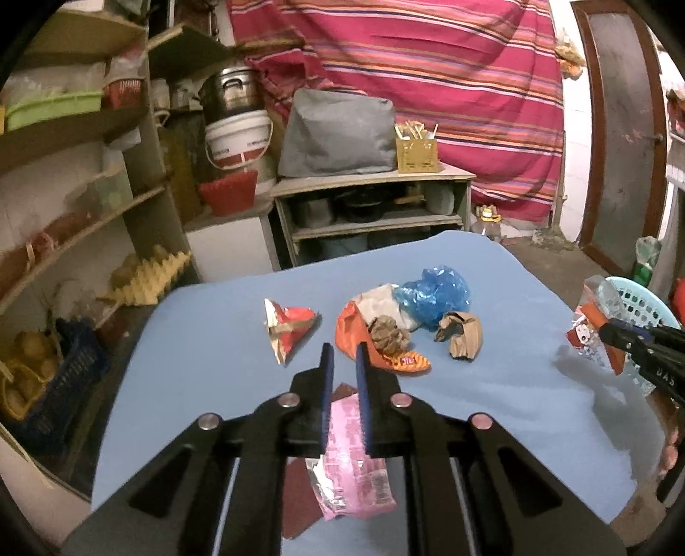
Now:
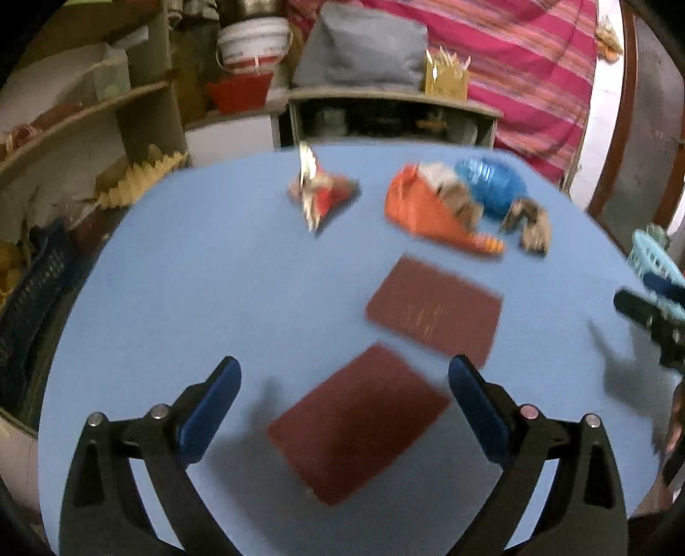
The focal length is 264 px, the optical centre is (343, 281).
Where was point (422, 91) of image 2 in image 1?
[395, 168]
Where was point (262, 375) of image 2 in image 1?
hidden
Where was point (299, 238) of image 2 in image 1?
[271, 370]
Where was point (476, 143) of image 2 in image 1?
[454, 210]
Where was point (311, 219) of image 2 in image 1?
[279, 356]
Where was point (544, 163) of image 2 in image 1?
[530, 203]
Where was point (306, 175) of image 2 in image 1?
[270, 324]
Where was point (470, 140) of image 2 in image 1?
[448, 208]
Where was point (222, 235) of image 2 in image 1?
[221, 363]
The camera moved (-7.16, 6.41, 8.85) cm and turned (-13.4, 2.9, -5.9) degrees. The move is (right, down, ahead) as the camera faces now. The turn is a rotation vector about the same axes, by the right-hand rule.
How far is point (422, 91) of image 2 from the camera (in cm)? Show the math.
Match in image 1: (395, 168)
Lens distortion: too large to triangulate
Depth by eye ≈ 73.5 cm
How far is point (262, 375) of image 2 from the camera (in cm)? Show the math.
Match in image 1: hidden, so can't triangulate
Depth by eye ≈ 14.7 cm
